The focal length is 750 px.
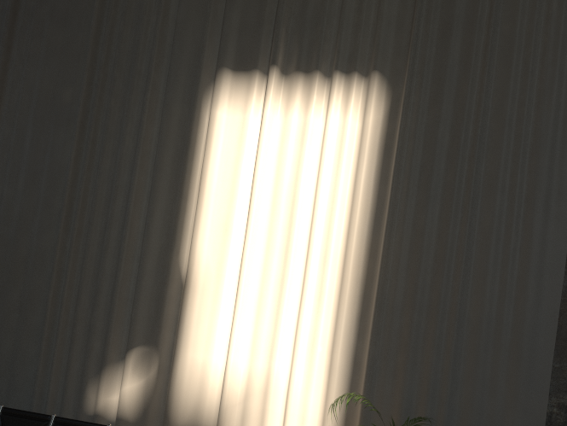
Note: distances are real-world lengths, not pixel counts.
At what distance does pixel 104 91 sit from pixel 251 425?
12.8ft

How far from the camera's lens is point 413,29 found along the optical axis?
7313mm

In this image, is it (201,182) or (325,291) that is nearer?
(325,291)

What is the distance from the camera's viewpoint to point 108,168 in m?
8.23

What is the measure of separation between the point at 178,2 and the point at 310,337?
12.6 feet

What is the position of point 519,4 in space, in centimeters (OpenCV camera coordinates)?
(212, -184, 705)

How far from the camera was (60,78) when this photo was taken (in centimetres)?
869

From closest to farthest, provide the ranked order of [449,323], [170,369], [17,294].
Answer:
[449,323], [170,369], [17,294]

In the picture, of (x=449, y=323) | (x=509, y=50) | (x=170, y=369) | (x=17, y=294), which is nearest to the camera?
(x=449, y=323)

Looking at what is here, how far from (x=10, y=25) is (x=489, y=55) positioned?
5.31 meters

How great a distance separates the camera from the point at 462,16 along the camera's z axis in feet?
23.8

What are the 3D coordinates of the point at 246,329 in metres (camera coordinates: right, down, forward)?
(-0.36, 1.13, 7.26)

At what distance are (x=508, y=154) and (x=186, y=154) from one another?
10.4 feet

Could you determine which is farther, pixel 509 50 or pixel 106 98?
pixel 106 98

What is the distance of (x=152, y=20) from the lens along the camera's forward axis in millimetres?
8469

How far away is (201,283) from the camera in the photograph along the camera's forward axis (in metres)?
7.51

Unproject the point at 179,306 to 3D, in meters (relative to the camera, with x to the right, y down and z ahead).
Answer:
(-1.05, 0.94, 7.61)

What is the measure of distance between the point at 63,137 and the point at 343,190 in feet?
10.6

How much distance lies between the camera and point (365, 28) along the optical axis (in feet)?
24.8

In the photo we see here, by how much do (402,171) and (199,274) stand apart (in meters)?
2.22

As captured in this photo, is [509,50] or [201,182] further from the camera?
[201,182]

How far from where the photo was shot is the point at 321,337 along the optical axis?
6935 millimetres

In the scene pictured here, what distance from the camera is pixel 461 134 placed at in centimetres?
693
